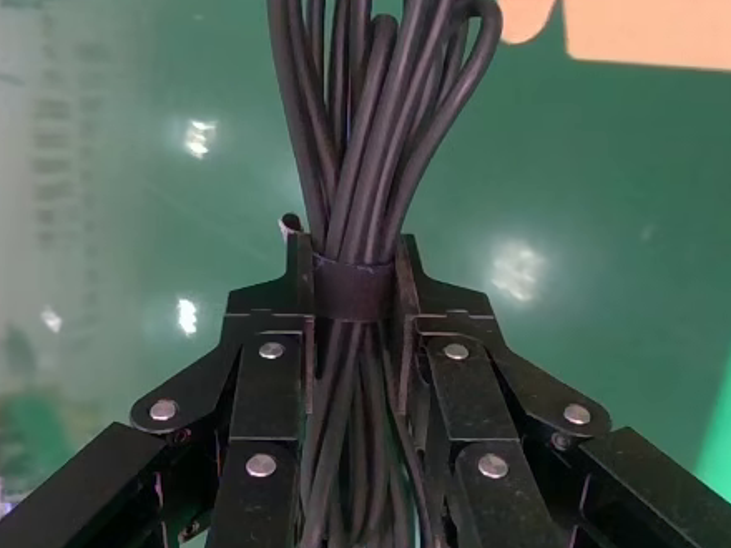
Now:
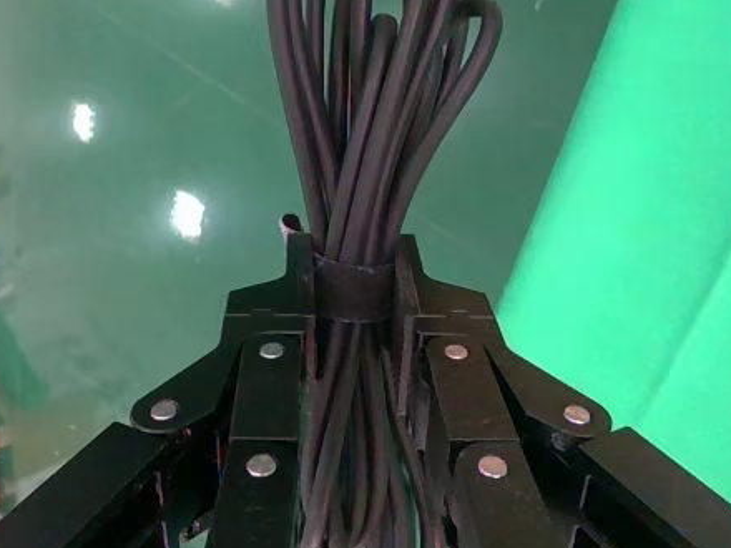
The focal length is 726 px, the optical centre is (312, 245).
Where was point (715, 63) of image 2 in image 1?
out of view
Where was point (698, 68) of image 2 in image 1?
out of view
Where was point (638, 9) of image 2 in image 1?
out of view
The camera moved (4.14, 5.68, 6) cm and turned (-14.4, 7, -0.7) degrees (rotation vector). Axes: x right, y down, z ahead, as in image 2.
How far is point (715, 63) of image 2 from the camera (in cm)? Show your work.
Match in image 1: out of view, so can't triangulate
Estimated depth ≈ 36.4 cm
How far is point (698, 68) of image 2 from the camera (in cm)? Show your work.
Match in image 1: out of view, so can't triangulate
Estimated depth ≈ 37.1 cm
